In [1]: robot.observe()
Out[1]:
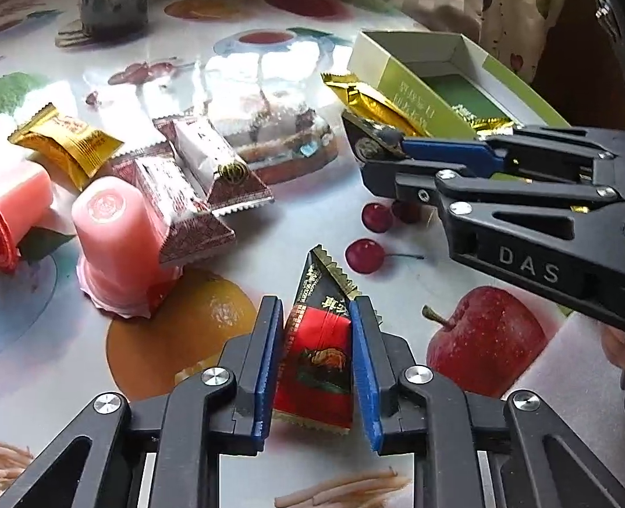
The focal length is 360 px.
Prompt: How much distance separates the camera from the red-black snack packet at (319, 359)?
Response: 4.5 inches

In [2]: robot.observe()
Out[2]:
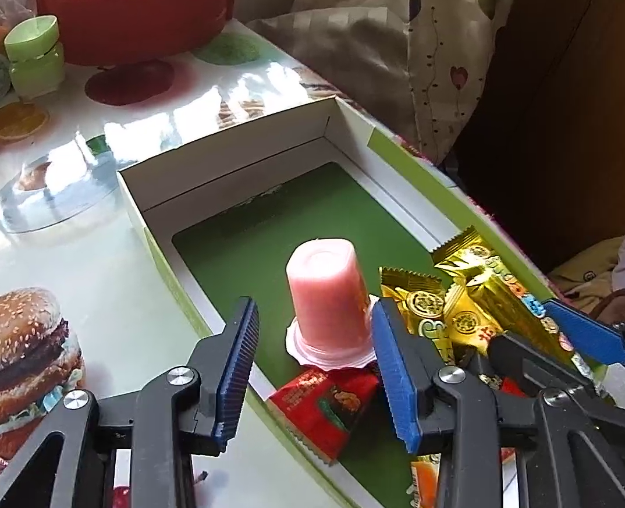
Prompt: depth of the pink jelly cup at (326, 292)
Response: 5.0 inches

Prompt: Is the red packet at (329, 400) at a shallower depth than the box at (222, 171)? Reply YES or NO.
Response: YES

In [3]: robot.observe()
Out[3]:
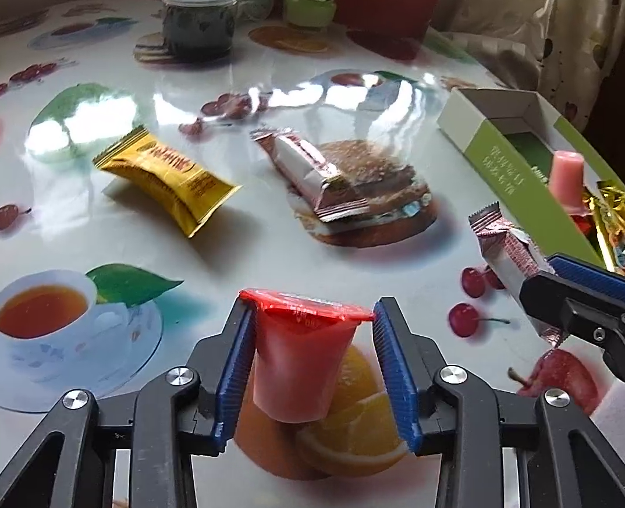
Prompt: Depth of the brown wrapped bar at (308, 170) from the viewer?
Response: 7.2 inches

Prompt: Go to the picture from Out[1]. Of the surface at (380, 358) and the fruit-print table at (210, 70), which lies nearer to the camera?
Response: the surface at (380, 358)

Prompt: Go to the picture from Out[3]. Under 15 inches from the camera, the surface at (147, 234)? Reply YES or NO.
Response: YES

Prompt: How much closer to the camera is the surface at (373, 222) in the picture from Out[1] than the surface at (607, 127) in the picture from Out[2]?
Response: 14.5 inches

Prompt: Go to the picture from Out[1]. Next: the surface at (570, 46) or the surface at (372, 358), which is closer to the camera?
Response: the surface at (372, 358)

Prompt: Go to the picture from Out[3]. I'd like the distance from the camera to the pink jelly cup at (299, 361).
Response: 4.3 inches

